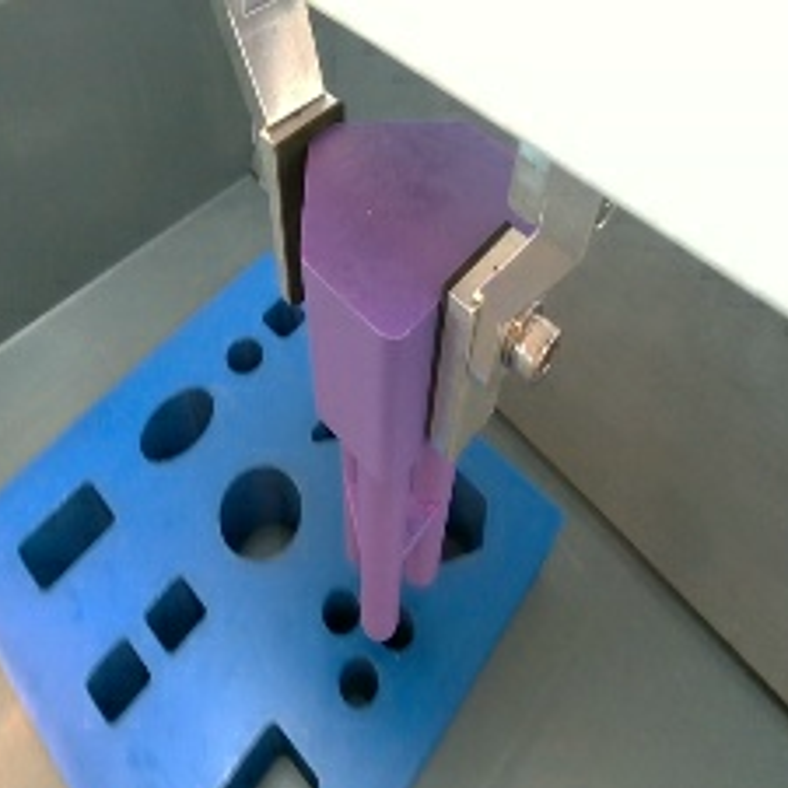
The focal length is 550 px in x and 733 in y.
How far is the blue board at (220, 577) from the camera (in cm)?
25.7
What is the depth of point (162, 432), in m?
0.32
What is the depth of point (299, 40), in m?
0.12
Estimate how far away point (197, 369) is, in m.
0.32
